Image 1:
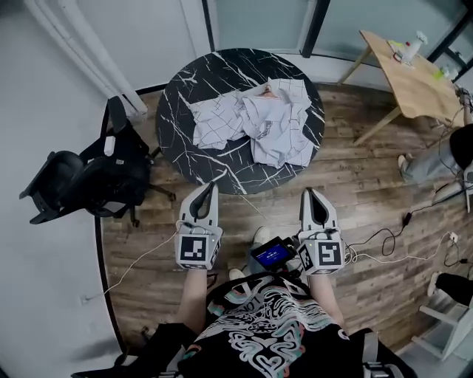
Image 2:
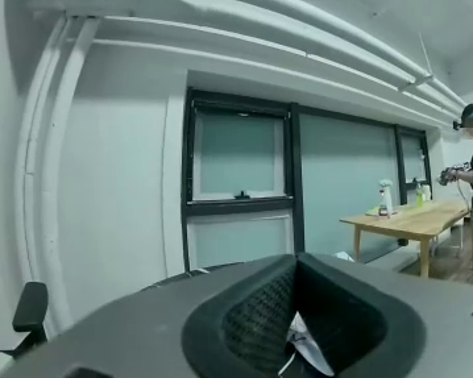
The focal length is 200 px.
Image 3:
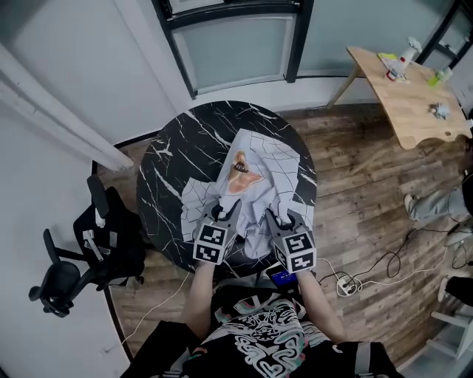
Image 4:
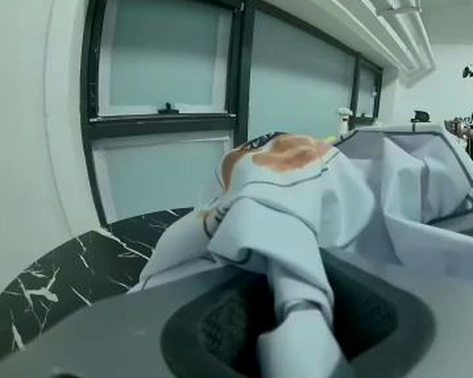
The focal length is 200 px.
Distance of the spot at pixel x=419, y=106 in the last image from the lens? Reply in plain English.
The depth of the spot at pixel x=419, y=106 in the last image is 7.9 feet.
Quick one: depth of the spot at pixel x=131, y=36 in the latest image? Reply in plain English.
From where the picture was taken, the spot at pixel x=131, y=36 in the latest image is about 2.8 feet away.
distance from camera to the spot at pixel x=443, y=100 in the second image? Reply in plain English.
Relative to the camera, the spot at pixel x=443, y=100 in the second image sits at a depth of 4.9 feet.
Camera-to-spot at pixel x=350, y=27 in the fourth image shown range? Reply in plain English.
In camera coordinates, the spot at pixel x=350, y=27 in the fourth image shown has a depth of 3.8 feet.
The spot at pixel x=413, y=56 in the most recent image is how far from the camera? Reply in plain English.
The distance between the lens and the spot at pixel x=413, y=56 in the most recent image is 5.8 feet.
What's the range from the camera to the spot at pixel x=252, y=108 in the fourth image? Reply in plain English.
Seen from the camera, the spot at pixel x=252, y=108 in the fourth image lies at a depth of 4.4 feet.
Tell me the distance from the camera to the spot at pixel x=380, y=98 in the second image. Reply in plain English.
From where the picture was taken, the spot at pixel x=380, y=98 in the second image is about 5.2 feet away.
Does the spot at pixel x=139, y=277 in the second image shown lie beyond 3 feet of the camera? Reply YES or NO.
YES
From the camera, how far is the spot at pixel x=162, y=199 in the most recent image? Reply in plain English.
The scene depth at the spot at pixel x=162, y=199 in the most recent image is 4.3 feet.
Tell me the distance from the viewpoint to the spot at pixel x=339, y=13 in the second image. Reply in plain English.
The spot at pixel x=339, y=13 in the second image appears at a camera distance of 4.4 feet.
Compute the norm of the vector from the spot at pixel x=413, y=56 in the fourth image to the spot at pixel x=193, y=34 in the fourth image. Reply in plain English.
A string stretched from the spot at pixel x=413, y=56 in the fourth image to the spot at pixel x=193, y=34 in the fourth image would measure 10.3 feet.
